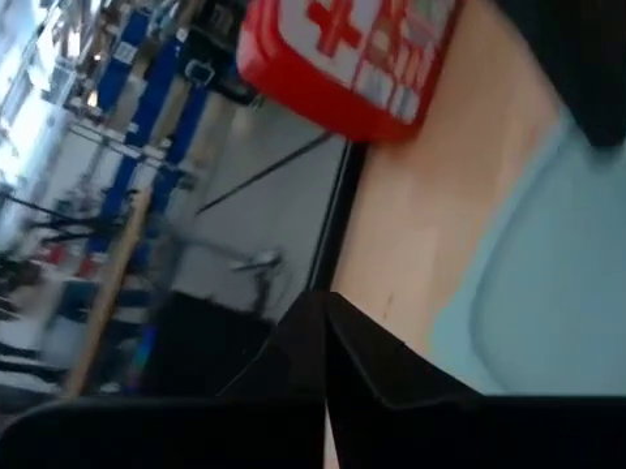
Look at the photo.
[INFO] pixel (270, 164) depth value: 115.7 inches
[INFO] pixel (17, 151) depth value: 121.2 inches
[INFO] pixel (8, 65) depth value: 119.9 inches
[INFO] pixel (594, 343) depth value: 7.8 inches
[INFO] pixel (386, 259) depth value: 14.0 inches
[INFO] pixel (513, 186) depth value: 10.7 inches
